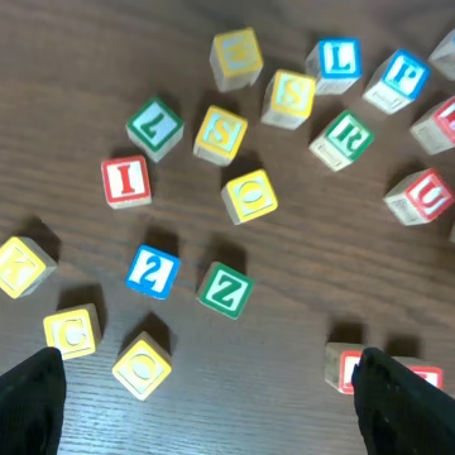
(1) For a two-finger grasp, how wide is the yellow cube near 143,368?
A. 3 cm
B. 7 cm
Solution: A
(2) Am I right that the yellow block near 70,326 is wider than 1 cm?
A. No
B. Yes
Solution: B
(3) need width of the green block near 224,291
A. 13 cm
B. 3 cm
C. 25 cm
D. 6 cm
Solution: B
